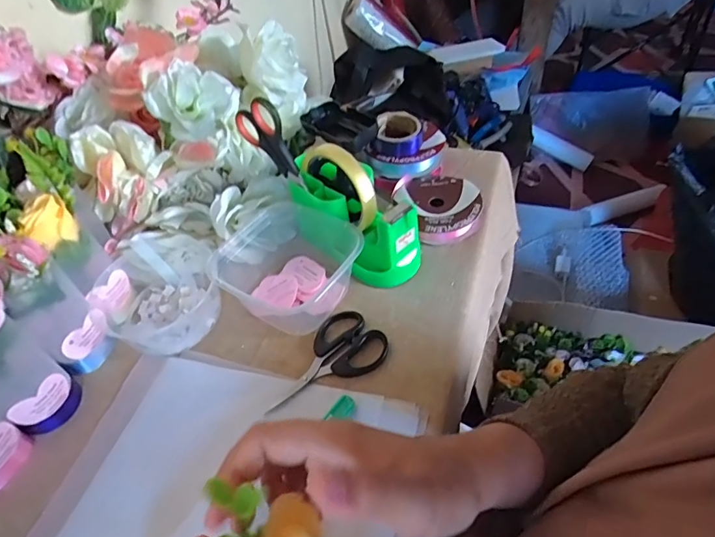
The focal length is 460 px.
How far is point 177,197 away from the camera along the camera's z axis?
49.6 centimetres

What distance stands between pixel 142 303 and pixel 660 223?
126.8 cm

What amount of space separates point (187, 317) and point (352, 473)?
1.007 ft

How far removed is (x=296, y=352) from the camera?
40.6 centimetres

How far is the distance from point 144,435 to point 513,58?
120.2 cm

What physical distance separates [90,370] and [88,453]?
83 millimetres

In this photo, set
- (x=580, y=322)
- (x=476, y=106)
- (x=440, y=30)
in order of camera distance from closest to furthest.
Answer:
(x=580, y=322)
(x=476, y=106)
(x=440, y=30)

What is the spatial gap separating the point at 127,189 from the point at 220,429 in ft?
0.86

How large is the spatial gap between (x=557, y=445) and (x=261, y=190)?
0.36 meters

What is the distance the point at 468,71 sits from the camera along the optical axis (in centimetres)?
118.0

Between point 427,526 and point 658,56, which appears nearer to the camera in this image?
point 427,526

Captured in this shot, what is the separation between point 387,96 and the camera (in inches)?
36.72

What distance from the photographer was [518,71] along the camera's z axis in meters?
1.16

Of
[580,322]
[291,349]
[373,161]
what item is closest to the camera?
[291,349]

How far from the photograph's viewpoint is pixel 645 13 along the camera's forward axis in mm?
1493

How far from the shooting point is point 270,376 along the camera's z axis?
39.5cm

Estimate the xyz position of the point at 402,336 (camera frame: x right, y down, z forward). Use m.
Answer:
(0.040, 0.061, 0.411)

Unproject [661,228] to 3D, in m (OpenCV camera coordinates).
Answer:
(0.800, -0.106, 1.211)

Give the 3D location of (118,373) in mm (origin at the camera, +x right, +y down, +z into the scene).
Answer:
(-216, 94, 414)

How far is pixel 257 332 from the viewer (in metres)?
0.43

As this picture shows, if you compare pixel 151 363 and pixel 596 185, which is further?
pixel 596 185

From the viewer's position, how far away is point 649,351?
33.02 inches
